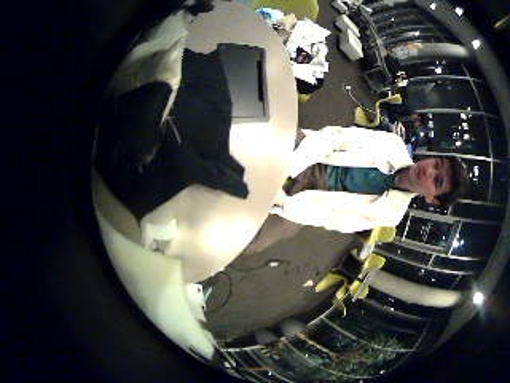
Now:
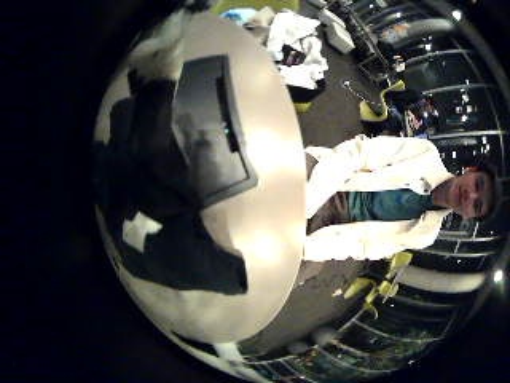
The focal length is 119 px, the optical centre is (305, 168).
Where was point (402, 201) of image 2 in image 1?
[370, 178]
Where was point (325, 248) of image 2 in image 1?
[301, 210]
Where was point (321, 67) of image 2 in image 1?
[322, 69]
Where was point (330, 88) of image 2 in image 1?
[332, 89]
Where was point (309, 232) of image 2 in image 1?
[291, 193]
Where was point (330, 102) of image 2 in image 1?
[329, 102]
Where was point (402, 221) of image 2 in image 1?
[368, 194]
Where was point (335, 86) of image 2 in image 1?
[336, 89]
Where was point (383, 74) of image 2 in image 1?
[384, 86]
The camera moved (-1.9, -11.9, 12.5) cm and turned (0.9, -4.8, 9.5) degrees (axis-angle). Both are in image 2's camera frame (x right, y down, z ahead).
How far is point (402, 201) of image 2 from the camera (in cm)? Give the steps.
Same point in image 1: (370, 178)
Lens distortion: too large to triangulate
Depth: about 34.6 cm
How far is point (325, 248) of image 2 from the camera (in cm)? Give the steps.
Same point in image 1: (301, 210)
Lens distortion: too large to triangulate
Depth: about 41.1 cm
